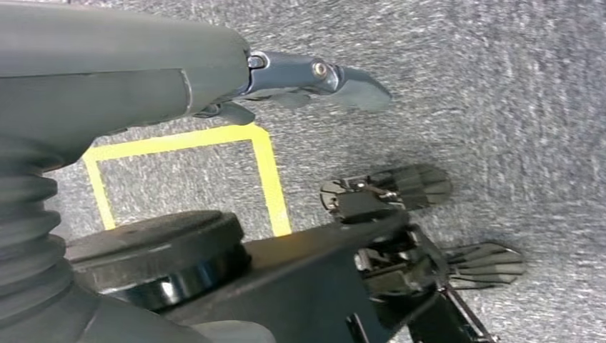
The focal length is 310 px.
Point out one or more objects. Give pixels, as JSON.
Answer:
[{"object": "grey carpet", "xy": [500, 107]}]

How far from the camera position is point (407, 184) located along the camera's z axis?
402 mm
